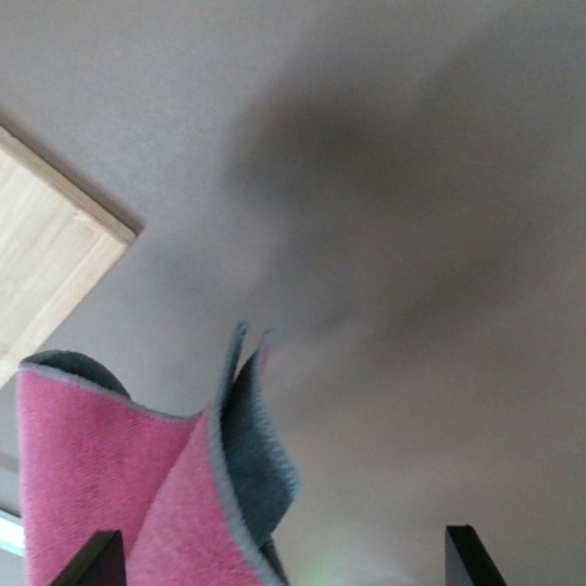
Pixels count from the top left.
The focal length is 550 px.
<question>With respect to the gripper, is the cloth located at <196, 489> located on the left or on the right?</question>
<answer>Left</answer>
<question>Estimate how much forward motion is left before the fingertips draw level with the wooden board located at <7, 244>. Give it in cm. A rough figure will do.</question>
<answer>25cm</answer>
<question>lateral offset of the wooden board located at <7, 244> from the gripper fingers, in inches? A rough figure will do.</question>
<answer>9in left</answer>
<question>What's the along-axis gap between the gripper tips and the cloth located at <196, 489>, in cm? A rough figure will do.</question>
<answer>3cm</answer>
